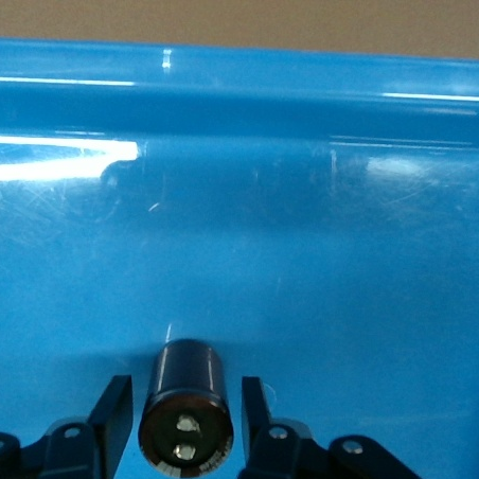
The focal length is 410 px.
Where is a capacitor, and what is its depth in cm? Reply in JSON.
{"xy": [187, 408], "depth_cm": 12.7}
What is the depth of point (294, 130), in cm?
14.9
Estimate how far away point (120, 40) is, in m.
0.146
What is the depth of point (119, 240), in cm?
15.9
